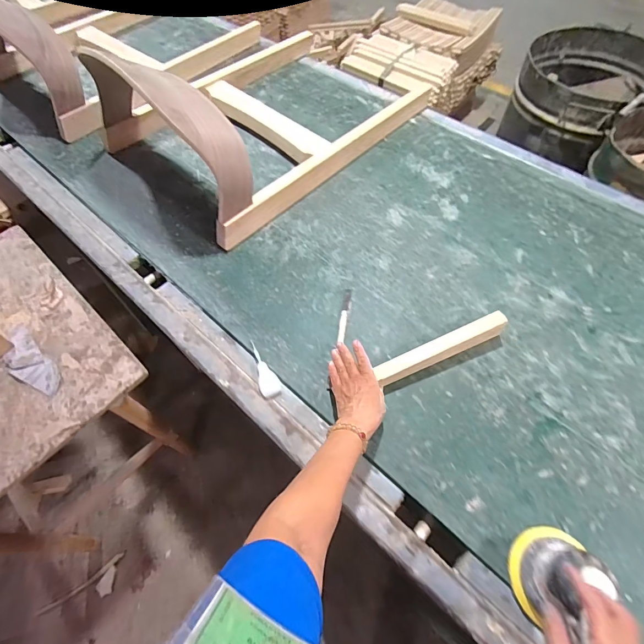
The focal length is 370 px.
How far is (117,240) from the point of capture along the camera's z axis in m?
0.83

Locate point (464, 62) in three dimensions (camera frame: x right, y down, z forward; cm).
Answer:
(58.7, -107.0, 154.0)

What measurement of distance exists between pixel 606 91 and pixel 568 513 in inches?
71.12

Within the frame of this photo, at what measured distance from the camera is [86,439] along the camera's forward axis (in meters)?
1.28

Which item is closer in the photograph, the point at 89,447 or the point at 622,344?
the point at 622,344

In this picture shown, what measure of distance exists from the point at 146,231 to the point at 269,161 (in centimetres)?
34.4

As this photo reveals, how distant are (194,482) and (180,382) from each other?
364 mm

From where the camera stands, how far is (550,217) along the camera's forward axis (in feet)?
2.67

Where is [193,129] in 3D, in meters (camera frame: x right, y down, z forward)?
(-0.224, -0.337, 0.652)

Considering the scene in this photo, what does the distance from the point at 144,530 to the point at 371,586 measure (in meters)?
0.69

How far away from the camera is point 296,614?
0.25 meters

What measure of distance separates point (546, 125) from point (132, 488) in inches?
75.73

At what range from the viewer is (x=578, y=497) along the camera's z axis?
54.3 centimetres

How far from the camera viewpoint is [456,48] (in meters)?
1.49

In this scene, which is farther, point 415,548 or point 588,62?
point 588,62

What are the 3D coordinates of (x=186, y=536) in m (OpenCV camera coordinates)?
(-0.408, 0.647, 1.128)

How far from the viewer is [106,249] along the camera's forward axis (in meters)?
0.82

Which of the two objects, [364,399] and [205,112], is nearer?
[364,399]

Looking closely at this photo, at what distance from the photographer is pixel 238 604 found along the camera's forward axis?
0.688 feet

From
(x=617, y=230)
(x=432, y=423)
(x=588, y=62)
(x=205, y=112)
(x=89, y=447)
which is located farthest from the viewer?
(x=588, y=62)

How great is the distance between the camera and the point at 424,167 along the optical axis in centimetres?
90.7

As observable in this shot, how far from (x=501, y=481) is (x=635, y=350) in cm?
35.2

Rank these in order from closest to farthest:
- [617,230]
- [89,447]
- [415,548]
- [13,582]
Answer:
[415,548] → [617,230] → [13,582] → [89,447]
